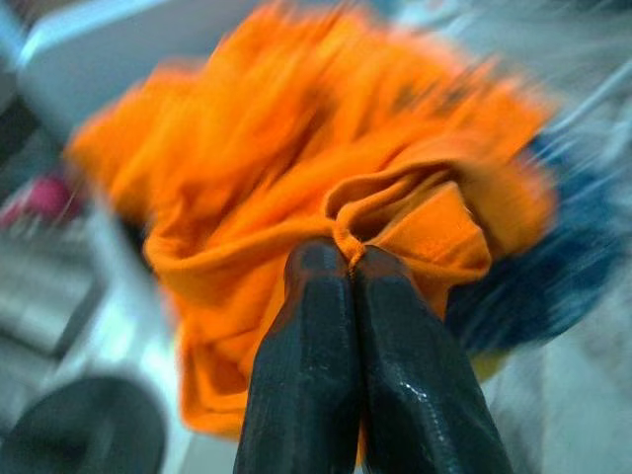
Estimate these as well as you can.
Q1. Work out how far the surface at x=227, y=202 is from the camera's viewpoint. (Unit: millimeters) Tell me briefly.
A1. The depth of the surface at x=227, y=202 is 164 mm.

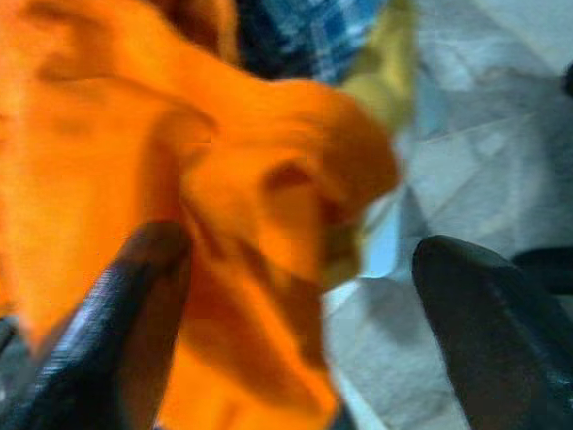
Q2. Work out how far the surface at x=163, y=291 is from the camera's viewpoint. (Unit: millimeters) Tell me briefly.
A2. The depth of the surface at x=163, y=291 is 76 mm.

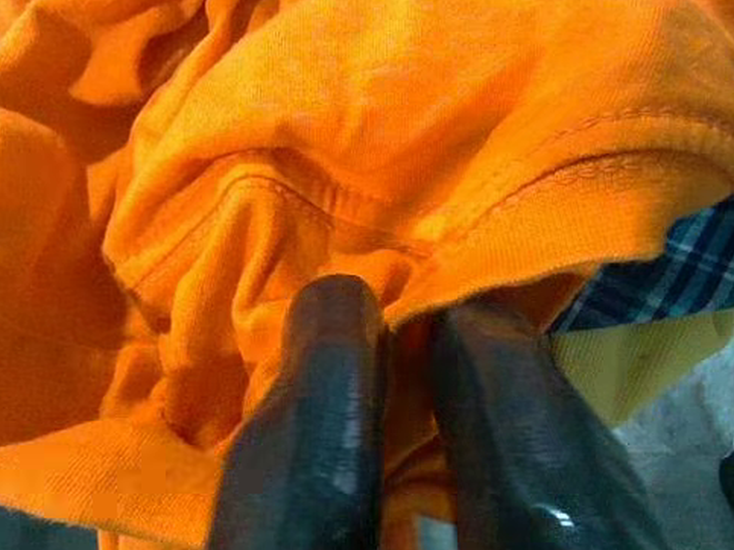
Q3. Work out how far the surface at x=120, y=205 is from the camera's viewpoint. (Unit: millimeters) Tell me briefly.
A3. The depth of the surface at x=120, y=205 is 122 mm.

